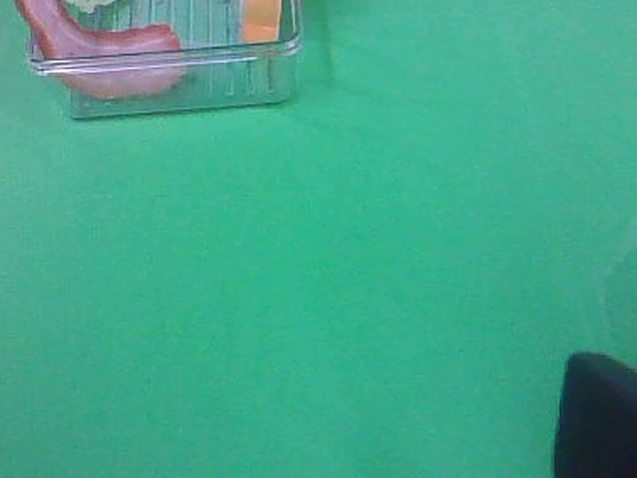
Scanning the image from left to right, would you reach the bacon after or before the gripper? before
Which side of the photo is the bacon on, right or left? left
